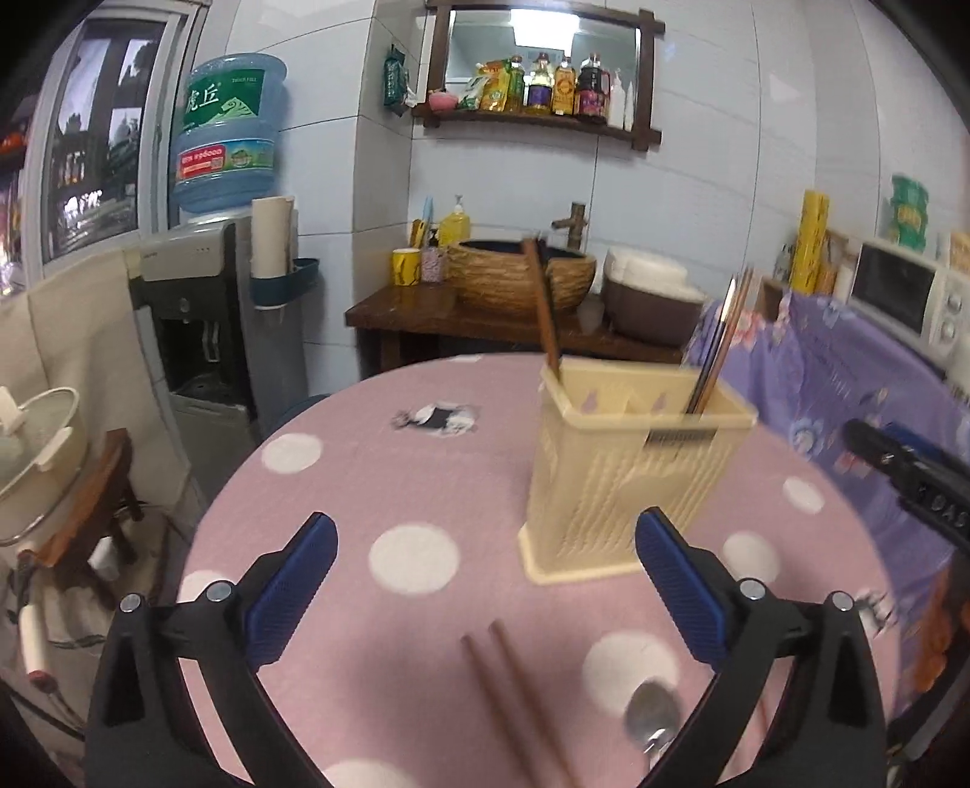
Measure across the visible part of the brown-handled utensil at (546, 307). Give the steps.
Actual span: about 8.9 cm
Endpoints: (532, 238), (561, 378)
Apparent span = sqrt((561 - 532)^2 + (378 - 238)^2) = 143 px
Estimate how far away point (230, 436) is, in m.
0.77
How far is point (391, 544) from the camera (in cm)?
29.3
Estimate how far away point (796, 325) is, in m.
0.84
